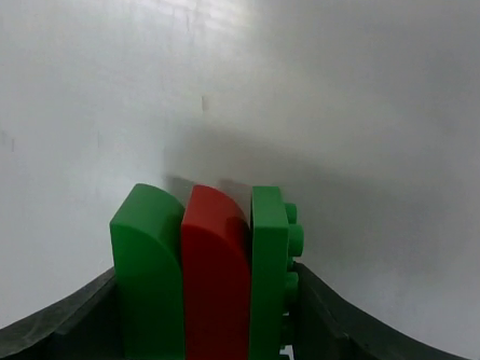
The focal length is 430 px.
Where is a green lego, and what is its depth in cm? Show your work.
Position in the image: (145, 226)
Endpoints: (116, 273), (182, 273)
Span in pixels = 182 - 116 = 66 px
True span ~ 1.9 cm
Depth = focal length * true span / span in pixels = 430 * 1.9 / 66 = 12.4 cm
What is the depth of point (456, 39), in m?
0.122
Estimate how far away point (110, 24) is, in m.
0.133
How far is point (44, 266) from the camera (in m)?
0.176
